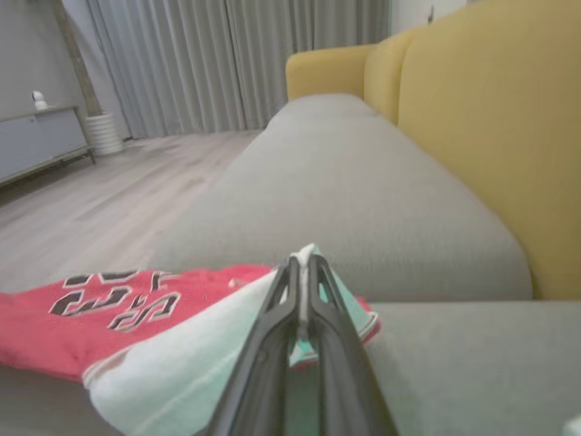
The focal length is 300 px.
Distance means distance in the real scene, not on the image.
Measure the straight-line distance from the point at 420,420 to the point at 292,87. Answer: About 103.3 in.
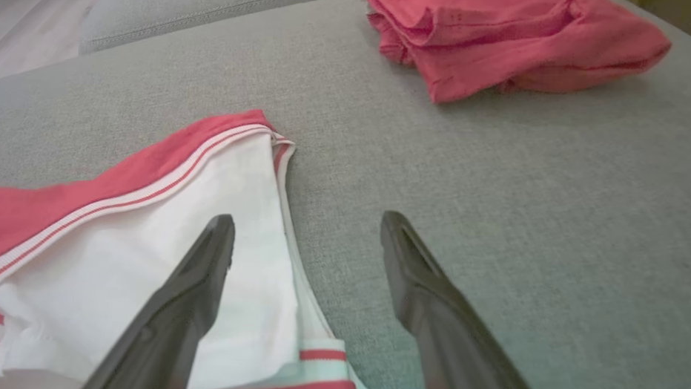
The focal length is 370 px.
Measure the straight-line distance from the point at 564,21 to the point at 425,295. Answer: About 8.1 in.
